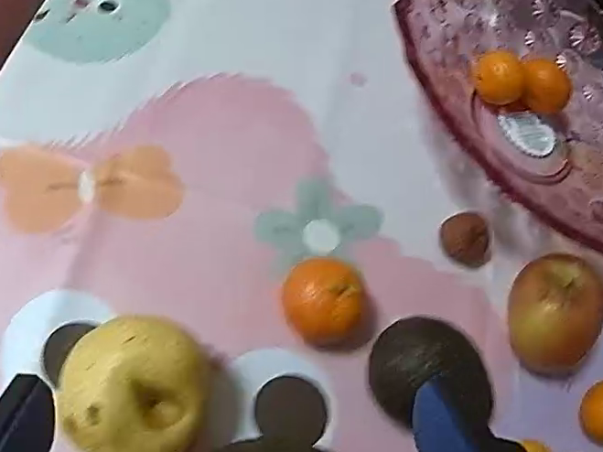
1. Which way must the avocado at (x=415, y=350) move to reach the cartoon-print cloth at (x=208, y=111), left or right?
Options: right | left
left
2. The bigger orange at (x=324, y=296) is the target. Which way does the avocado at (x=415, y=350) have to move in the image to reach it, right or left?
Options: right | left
left
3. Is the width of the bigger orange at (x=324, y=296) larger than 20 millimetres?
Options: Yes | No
Yes
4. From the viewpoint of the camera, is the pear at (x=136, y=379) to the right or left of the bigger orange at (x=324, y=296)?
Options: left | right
left
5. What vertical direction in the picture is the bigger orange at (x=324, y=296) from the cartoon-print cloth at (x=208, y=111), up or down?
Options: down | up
down
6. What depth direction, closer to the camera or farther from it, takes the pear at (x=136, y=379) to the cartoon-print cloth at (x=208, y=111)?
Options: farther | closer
farther
